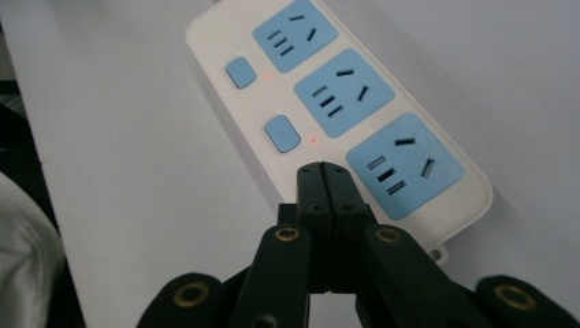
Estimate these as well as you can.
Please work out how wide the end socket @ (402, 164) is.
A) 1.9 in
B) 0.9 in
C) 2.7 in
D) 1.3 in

D

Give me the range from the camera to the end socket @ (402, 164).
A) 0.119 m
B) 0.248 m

A

